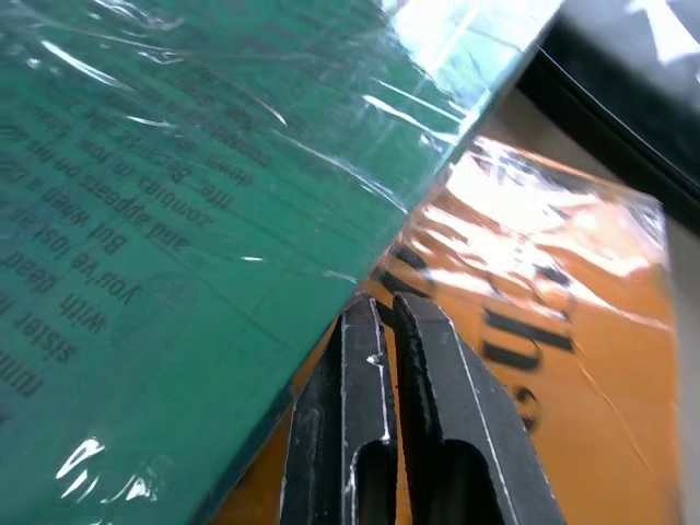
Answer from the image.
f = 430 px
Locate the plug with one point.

Not in the image.

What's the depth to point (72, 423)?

6.7 centimeters.

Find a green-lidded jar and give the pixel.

No green-lidded jar visible.

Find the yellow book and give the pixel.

(546, 284)

